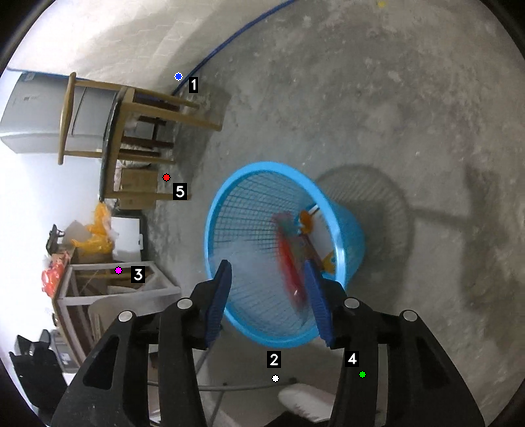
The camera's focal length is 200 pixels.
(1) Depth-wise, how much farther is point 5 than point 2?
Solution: Along the depth axis, point 5 lies beyond point 2 by 66.2 cm.
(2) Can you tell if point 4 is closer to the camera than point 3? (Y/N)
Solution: Y
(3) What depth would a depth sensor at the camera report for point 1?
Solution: Point 1 appears at a camera distance of 96.1 cm.
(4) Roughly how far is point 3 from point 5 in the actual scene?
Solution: In the real scene, point 3 and point 5 are separated by 95.5 cm, point to point.
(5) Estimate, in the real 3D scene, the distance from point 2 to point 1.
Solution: The actual distance between point 2 and point 1 is close to 157.9 cm.
